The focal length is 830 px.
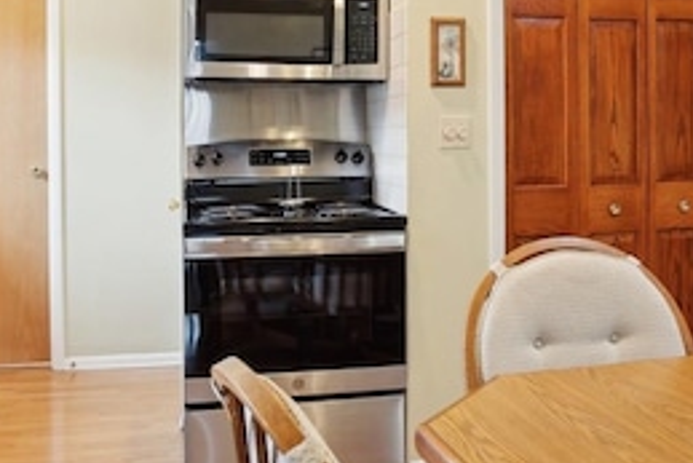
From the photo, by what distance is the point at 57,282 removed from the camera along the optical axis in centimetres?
435

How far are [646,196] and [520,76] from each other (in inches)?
26.5

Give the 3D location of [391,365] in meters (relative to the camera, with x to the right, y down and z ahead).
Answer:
(0.16, 0.47, 2.97)

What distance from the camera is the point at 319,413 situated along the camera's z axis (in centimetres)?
293

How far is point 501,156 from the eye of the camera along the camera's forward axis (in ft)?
9.73

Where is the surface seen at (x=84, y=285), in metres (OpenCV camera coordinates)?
(-1.37, 0.27, 4.38)

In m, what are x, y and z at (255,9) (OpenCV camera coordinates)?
(-0.33, -0.82, 3.02)

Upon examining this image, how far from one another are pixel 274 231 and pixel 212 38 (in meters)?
0.76

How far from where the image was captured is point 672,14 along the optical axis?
3.11 meters

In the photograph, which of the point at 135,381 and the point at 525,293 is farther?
the point at 135,381

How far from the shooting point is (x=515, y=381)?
1.47 meters

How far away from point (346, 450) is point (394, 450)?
0.58 ft

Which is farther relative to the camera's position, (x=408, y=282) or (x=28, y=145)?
(x=28, y=145)

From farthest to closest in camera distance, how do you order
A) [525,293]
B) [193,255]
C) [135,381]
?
[135,381] > [193,255] > [525,293]

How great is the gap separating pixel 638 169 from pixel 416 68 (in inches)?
37.2

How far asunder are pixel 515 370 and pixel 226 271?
1383 mm

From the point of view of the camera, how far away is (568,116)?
9.98 feet

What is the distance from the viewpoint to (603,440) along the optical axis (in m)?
1.18

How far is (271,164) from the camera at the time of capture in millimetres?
3476

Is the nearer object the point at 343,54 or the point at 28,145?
the point at 343,54

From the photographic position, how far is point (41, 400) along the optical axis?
12.7ft

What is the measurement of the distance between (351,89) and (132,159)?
57.2 inches

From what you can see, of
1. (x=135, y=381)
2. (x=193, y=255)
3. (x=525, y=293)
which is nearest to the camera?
(x=525, y=293)
